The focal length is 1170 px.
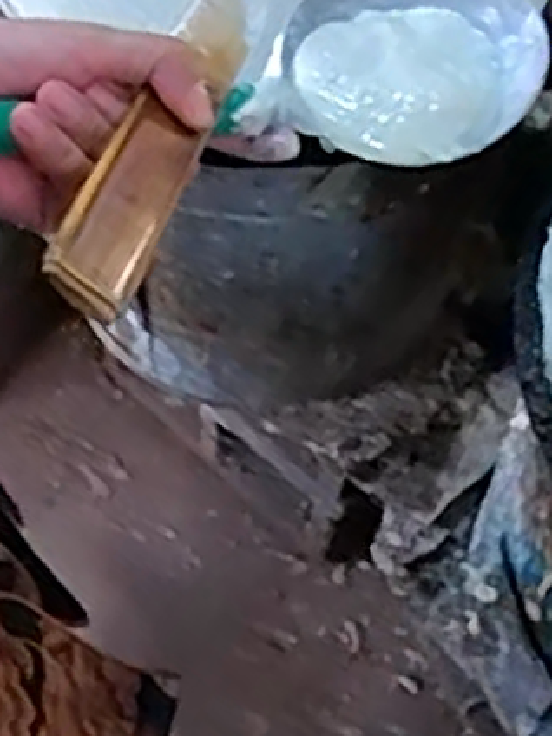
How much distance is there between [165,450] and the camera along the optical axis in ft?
4.962

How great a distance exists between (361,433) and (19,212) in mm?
611

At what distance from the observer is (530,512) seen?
0.746 m

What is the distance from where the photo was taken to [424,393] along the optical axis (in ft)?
3.448

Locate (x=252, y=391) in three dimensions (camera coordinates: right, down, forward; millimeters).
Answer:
(-20, 19, 978)

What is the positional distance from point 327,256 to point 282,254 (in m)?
0.033

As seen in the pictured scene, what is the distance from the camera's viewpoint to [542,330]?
0.597 meters

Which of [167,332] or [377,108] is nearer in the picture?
[377,108]

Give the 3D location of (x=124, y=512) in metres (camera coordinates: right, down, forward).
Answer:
(-0.187, 0.176, 1.452)

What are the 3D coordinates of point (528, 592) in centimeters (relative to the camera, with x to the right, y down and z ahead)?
(15.3, 13.6, 76.5)

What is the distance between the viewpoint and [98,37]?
0.386 meters

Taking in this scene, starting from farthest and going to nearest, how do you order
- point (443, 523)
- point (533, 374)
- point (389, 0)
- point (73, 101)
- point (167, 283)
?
point (443, 523)
point (167, 283)
point (533, 374)
point (389, 0)
point (73, 101)

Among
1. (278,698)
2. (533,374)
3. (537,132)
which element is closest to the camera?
(533,374)

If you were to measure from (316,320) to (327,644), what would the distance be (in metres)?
0.602

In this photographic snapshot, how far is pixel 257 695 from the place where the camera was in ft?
4.438

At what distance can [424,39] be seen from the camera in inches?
18.78

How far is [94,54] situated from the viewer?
38.5cm

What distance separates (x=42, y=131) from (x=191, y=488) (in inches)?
44.34

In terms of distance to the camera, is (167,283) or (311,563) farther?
(311,563)

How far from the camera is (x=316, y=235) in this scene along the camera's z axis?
2.610ft

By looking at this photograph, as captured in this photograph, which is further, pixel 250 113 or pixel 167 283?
pixel 167 283

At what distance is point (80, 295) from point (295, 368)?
644 mm

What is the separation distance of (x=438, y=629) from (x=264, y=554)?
518 millimetres
